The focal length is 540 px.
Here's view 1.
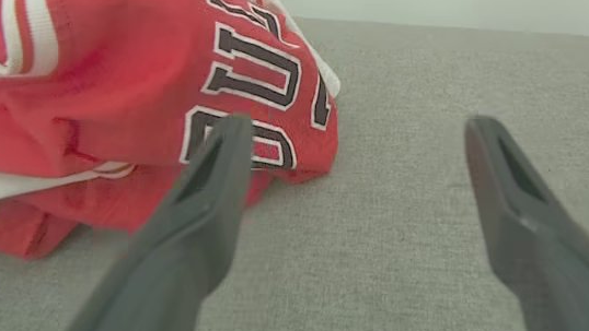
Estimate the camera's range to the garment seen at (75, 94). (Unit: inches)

7.8 inches

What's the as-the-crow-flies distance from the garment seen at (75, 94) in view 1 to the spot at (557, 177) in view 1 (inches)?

9.4 inches

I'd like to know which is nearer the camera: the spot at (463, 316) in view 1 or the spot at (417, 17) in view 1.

The spot at (463, 316) in view 1

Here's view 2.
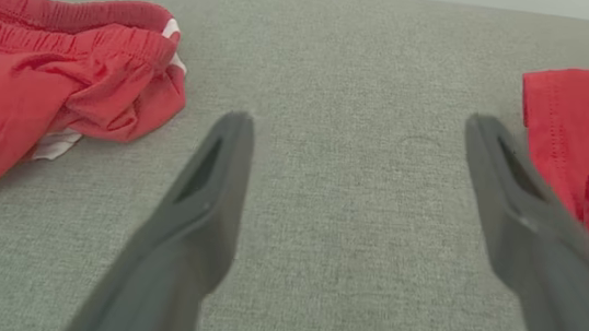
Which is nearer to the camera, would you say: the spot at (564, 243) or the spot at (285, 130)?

The spot at (564, 243)

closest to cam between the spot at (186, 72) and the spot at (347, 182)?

The spot at (347, 182)

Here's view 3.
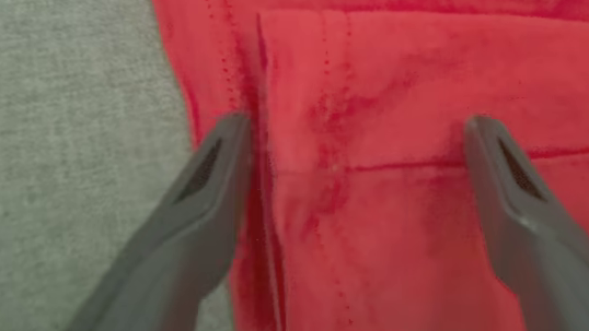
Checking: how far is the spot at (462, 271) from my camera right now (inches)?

4.2 inches

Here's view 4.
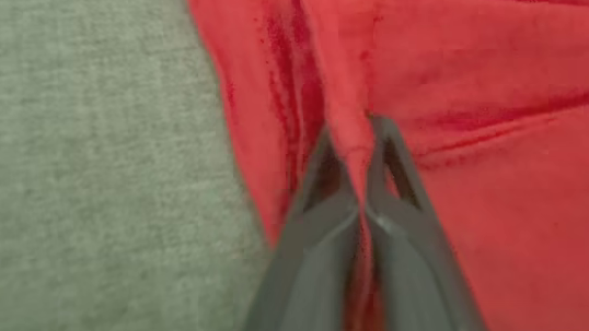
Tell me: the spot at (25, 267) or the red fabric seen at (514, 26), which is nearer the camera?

The spot at (25, 267)

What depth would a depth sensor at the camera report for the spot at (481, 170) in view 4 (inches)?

4.2 inches

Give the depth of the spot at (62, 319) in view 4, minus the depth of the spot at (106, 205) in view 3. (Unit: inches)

-0.9 inches

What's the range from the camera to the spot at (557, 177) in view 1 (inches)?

10.9 inches

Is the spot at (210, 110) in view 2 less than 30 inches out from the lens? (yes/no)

Yes

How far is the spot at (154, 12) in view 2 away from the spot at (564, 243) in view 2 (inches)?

12.4 inches

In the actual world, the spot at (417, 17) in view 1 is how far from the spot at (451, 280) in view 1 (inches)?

19.1 inches

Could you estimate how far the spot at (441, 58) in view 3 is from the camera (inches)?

4.3 inches

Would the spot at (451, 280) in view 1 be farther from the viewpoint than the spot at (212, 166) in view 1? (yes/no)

Yes

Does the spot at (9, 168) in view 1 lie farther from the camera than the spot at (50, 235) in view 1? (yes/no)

No

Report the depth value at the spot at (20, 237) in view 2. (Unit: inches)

9.4 inches

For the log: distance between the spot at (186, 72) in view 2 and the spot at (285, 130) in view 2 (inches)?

3.4 inches

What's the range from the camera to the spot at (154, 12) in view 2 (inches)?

13.4 inches

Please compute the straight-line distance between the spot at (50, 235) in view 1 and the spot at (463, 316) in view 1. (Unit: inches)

7.3 inches

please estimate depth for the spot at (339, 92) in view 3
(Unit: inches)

4.1 inches

